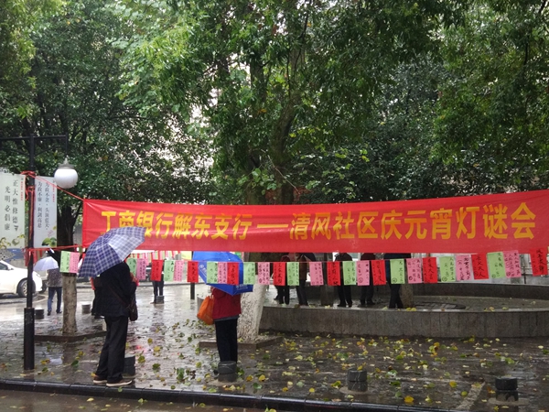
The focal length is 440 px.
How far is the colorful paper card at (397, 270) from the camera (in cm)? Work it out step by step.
Opposite edges: (397, 259), (398, 284)
Physical size ≈ 27.5 cm
Apparent size = √((398 - 397)² + (284 - 259)²) = 25 px
Depth = focal length · physical size / apparent size = 440 · 27.5 / 25 = 484.0 cm
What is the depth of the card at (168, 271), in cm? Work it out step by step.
Opposite edges: (169, 260), (167, 281)
Physical size ≈ 26.4 cm
Apparent size = √((169 - 167)² + (281 - 260)²) = 21 px
Depth = focal length · physical size / apparent size = 440 · 26.4 / 21 = 553.1 cm
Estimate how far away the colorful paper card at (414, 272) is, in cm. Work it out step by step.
Opposite edges: (413, 257), (414, 283)
Physical size ≈ 28.4 cm
Apparent size = √((414 - 413)² + (283 - 257)²) = 26 px
Depth = focal length · physical size / apparent size = 440 · 28.4 / 26 = 480.6 cm
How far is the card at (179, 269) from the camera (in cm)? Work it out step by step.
Opposite edges: (179, 260), (177, 281)
Physical size ≈ 26.2 cm
Apparent size = √((179 - 177)² + (281 - 260)²) = 21 px
Depth = focal length · physical size / apparent size = 440 · 26.2 / 21 = 549.0 cm
